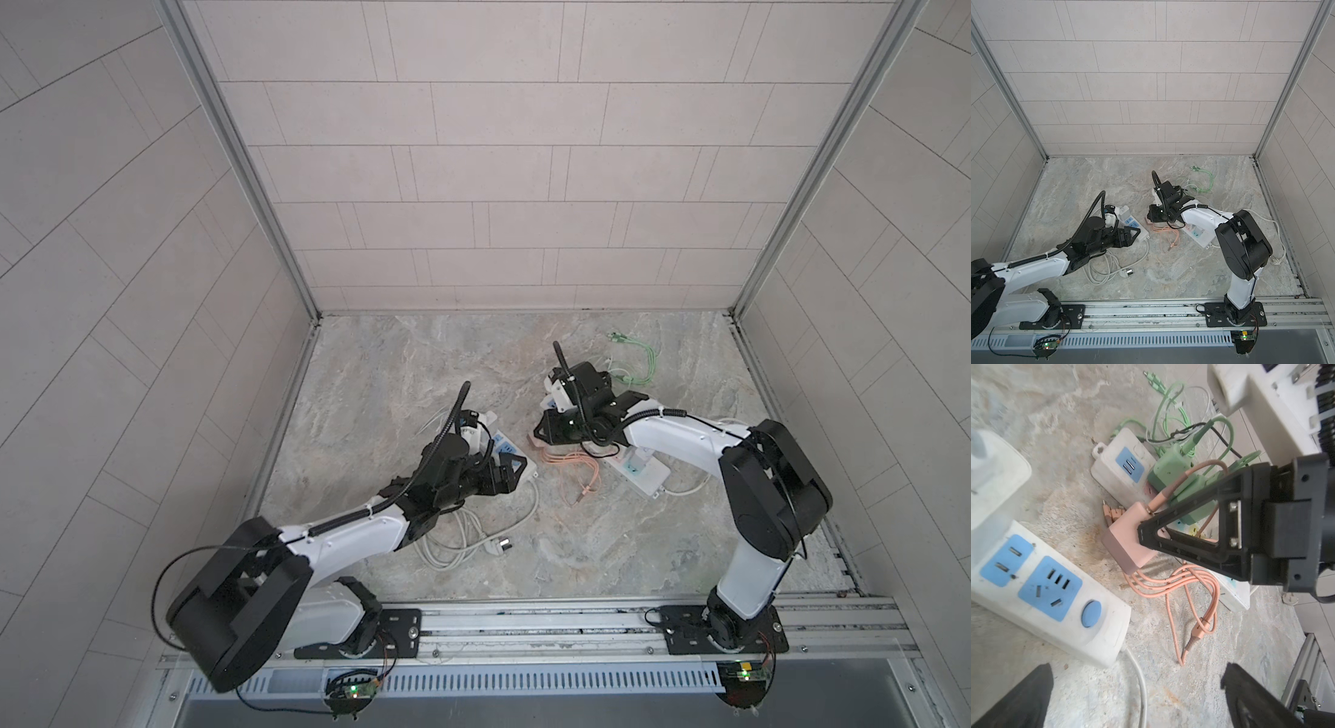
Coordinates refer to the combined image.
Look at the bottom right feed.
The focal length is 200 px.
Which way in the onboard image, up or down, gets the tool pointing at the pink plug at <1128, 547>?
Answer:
up
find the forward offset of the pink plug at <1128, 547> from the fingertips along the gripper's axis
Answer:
3.6 in
